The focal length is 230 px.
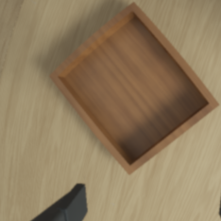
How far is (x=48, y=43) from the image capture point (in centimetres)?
26.6

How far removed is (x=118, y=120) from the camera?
25.0 centimetres

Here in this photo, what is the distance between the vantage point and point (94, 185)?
0.266m

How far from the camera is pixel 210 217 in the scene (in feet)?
0.779

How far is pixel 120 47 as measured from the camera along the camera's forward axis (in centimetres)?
24.5

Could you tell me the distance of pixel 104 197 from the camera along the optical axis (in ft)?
0.867

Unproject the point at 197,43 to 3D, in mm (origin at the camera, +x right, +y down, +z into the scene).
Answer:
(89, -73, 229)

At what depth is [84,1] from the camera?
9.98 inches

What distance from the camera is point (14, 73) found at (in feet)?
0.917

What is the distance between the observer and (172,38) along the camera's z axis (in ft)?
0.770
